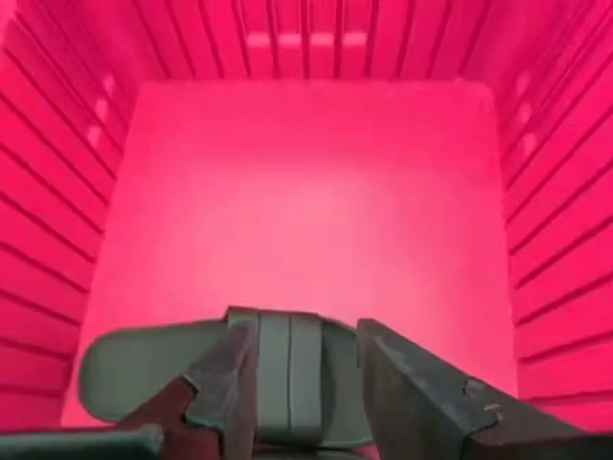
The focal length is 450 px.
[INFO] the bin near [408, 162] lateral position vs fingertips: 0.13 meters to the right
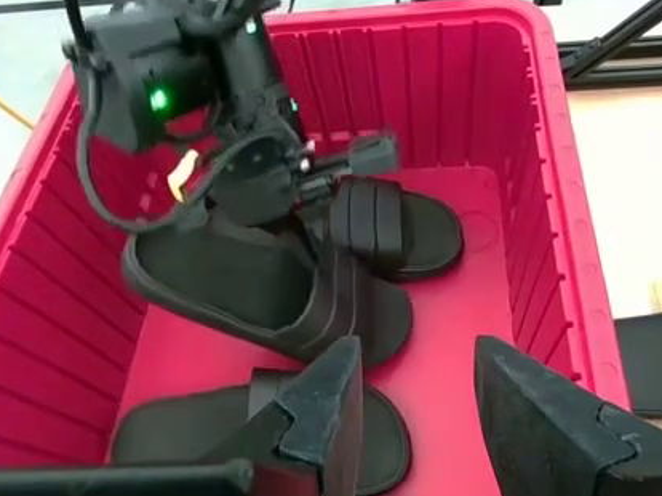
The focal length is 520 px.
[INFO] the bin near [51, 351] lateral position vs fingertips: 0.27 meters to the left
